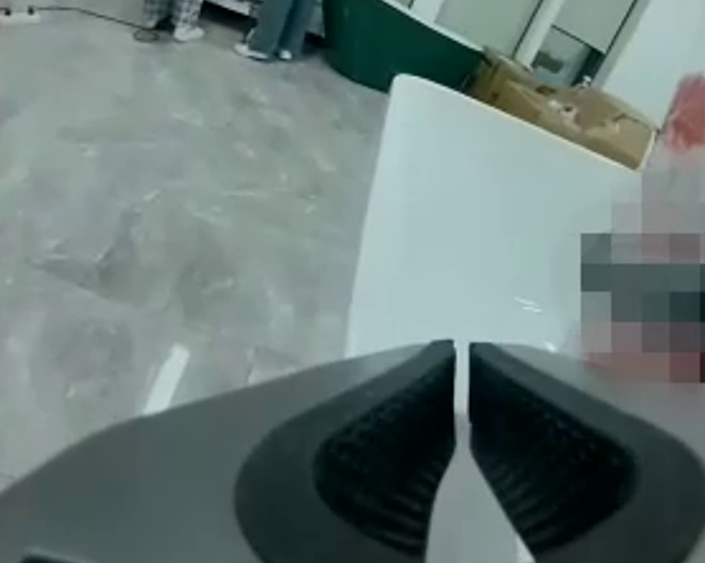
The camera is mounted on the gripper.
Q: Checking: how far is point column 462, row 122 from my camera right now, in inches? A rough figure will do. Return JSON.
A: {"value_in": 29}
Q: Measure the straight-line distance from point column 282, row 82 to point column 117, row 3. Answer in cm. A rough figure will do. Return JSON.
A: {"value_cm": 140}
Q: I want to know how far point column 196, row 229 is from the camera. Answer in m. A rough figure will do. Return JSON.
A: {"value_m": 1.11}
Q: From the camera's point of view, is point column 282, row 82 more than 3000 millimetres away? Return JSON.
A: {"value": false}
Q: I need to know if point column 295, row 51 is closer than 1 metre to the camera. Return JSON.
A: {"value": false}
